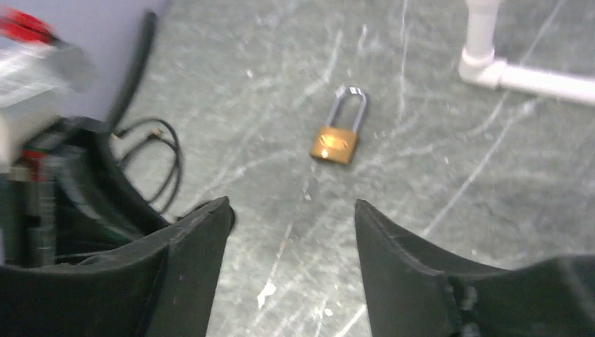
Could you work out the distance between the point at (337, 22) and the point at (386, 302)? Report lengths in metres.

0.507m

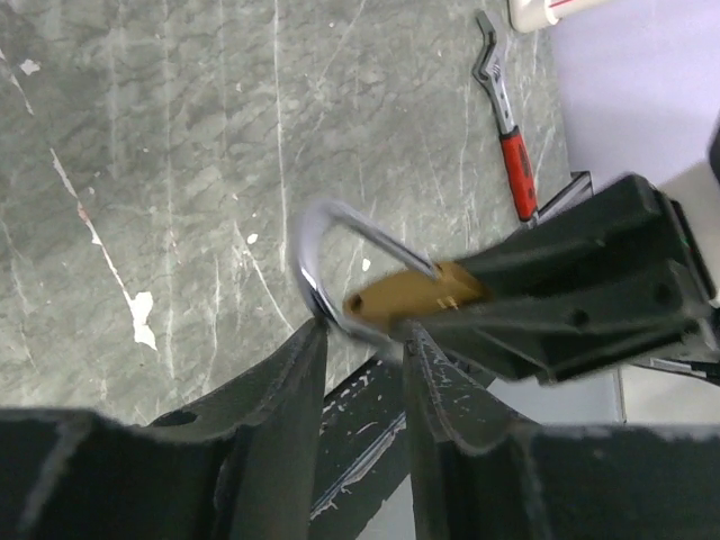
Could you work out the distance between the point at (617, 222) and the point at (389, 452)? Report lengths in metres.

0.294m

